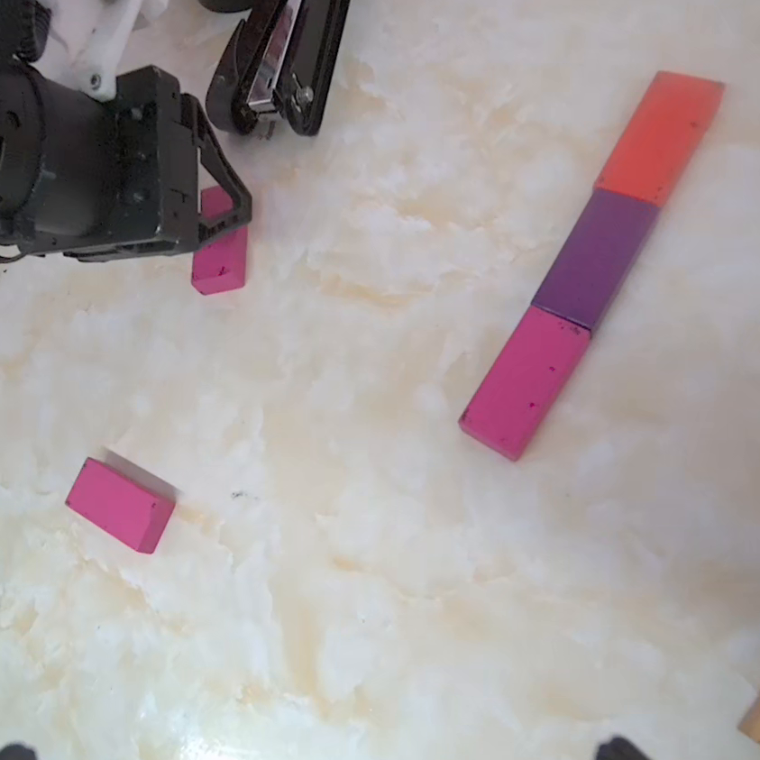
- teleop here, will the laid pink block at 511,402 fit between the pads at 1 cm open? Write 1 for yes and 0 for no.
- 0
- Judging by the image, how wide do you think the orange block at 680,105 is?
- 3.1 cm
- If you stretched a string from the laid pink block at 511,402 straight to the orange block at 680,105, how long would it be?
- 14.8 cm
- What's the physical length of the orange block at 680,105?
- 5.9 cm
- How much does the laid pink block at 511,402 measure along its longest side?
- 6.2 cm
